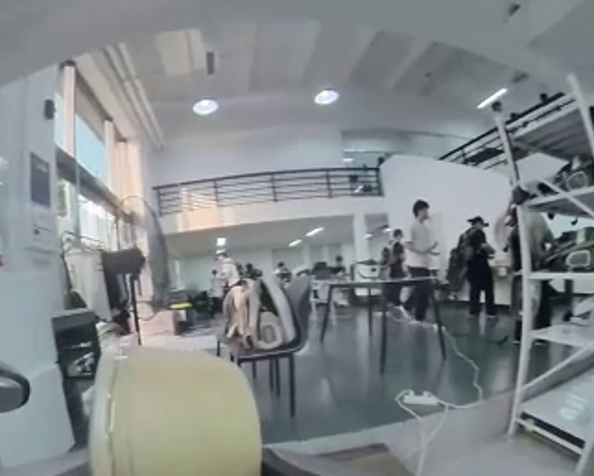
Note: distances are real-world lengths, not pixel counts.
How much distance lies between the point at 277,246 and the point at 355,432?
5.146 metres

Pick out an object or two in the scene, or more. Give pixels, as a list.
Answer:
- shelving rack (574, 281)

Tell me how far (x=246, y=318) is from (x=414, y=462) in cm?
128.8

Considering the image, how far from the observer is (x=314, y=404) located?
1608 millimetres

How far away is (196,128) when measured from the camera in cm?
596.4

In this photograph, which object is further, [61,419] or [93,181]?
[93,181]

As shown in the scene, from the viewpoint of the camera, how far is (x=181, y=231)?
5.723 m

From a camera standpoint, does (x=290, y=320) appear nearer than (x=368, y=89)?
Yes

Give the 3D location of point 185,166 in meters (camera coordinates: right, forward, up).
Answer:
(-2.326, 5.889, 1.650)

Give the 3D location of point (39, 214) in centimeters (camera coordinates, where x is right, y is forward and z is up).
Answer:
(-203.2, 168.2, 33.4)

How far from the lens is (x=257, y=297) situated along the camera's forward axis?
154.6cm

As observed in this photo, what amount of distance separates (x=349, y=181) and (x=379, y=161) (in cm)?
94.9

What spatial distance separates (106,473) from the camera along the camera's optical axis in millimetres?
44

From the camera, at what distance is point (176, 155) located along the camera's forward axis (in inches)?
231.33

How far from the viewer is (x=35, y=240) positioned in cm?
157.2

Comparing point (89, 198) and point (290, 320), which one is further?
point (89, 198)

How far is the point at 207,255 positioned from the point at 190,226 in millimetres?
750

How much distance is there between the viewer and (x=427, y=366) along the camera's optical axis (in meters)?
2.199
